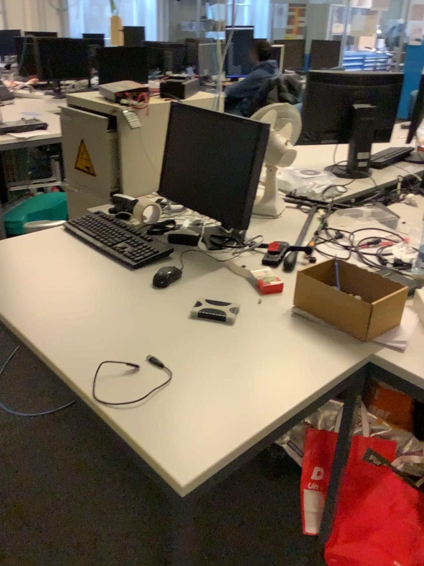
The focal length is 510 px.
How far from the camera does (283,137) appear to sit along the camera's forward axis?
6.58 feet

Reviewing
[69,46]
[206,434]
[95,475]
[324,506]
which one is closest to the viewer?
[206,434]

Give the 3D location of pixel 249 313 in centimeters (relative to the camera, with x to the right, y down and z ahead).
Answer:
(10, 8, 137)

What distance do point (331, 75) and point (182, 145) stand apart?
1.18m

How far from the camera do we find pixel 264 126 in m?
1.86

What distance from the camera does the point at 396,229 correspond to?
1.96 meters

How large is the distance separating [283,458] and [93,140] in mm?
1445

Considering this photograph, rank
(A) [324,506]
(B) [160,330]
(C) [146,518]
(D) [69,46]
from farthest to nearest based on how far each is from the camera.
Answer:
(D) [69,46], (C) [146,518], (A) [324,506], (B) [160,330]

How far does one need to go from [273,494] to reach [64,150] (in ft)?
5.28

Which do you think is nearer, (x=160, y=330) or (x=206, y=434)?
(x=206, y=434)

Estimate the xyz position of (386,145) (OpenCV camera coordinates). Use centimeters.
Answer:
(105, -83, 306)

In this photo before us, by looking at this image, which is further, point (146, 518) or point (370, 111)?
point (370, 111)

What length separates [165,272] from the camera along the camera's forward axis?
1.55 m

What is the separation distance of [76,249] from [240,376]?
0.82 metres

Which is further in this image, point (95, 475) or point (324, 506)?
point (95, 475)

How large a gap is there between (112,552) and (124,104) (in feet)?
5.43

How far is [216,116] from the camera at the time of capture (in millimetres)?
1667

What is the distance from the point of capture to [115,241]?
172 cm

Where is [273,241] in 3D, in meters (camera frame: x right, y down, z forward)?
(0.21, -0.14, 1.76)

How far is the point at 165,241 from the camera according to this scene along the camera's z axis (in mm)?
1759

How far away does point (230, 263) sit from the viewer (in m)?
1.65

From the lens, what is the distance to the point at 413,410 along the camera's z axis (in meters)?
1.76

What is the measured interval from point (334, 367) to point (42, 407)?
4.39ft
